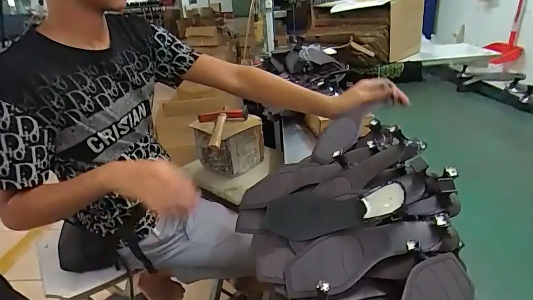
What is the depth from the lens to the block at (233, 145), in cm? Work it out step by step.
Edge pixels: (195, 146), (264, 146)
Physical size parallel to the image plane ≈ 21.1 cm
Apparent size = 264 - 195 = 69 px
Focal length ≈ 340 px
Distance = focal length × physical size / apparent size = 340 × 21.1 / 69 = 104.0 cm
